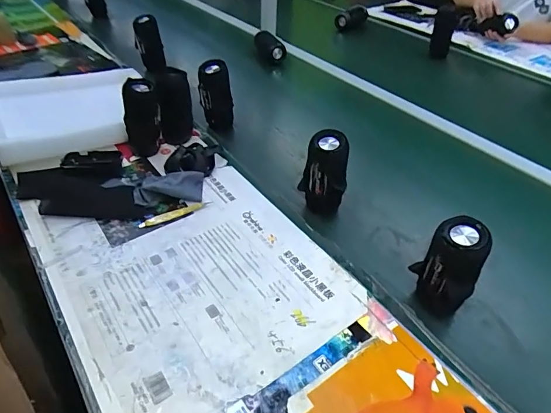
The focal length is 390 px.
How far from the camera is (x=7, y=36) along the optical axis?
134.6 cm

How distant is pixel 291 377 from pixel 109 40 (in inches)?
55.23

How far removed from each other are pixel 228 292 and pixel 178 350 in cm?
10.7

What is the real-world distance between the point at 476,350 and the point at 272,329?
11.08 inches

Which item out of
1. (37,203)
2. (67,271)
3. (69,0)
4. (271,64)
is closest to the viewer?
(67,271)

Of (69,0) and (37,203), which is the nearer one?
(37,203)

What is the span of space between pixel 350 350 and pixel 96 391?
0.311m

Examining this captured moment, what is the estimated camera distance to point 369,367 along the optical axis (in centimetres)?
48.2

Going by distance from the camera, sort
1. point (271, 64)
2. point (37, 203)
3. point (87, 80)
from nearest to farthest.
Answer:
point (37, 203) < point (87, 80) < point (271, 64)

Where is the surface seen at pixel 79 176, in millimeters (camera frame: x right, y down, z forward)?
(-362, -56, 718)

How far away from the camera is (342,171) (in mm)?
639

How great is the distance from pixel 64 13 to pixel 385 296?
6.123ft

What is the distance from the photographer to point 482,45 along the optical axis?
1.498 m

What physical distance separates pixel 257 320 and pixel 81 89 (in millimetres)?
835

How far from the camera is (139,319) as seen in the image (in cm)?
52.7

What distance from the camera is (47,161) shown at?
78.3 centimetres

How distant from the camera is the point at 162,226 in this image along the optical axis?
66.4cm

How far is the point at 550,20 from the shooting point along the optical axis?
5.143 ft

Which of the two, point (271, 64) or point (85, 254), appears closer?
point (85, 254)

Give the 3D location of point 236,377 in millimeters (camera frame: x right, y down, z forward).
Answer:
(-48, 206, 470)

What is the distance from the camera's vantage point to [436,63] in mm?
1359

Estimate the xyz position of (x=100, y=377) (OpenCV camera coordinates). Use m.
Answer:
(-0.212, 0.207, 0.469)

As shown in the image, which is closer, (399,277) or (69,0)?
(399,277)
